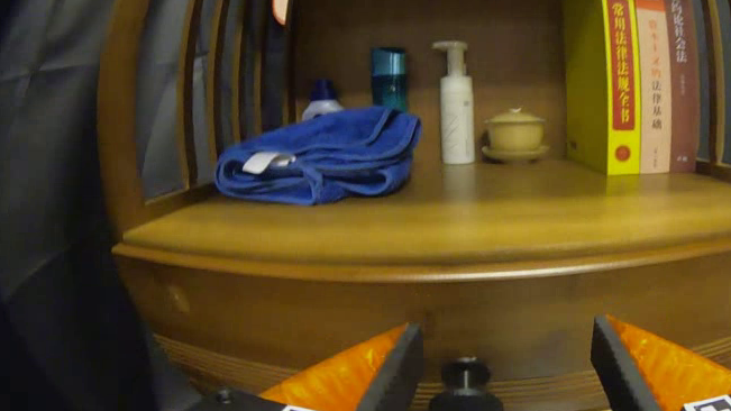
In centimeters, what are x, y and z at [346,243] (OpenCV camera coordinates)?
(-1.2, 2.5, 22.1)

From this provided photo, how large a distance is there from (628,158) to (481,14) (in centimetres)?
33.2

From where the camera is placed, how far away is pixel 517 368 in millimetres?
184

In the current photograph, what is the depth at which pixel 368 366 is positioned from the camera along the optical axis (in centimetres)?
12.1

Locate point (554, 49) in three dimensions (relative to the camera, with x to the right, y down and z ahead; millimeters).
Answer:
(258, -266, 440)

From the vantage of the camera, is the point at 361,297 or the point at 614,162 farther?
the point at 614,162

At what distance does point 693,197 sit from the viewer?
201 millimetres

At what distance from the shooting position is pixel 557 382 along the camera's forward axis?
181mm

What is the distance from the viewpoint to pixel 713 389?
0.179ft

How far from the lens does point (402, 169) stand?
13.41 inches

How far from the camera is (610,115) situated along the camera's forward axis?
30.1cm

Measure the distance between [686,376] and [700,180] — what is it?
30.3 cm

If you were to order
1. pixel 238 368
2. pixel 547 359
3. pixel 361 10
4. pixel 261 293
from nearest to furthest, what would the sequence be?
1. pixel 547 359
2. pixel 261 293
3. pixel 238 368
4. pixel 361 10

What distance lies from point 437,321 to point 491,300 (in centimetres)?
3.3

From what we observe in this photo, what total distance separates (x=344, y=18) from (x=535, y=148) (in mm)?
376

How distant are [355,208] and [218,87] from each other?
0.818 feet

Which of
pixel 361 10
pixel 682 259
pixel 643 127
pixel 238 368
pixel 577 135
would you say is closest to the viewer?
pixel 682 259

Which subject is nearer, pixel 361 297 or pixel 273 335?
pixel 361 297

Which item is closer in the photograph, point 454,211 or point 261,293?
point 261,293

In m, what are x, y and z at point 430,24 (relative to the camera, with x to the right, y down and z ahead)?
(0.076, -0.307, 0.482)

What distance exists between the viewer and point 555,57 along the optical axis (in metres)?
0.443

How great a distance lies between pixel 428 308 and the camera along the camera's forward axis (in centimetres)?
18.5
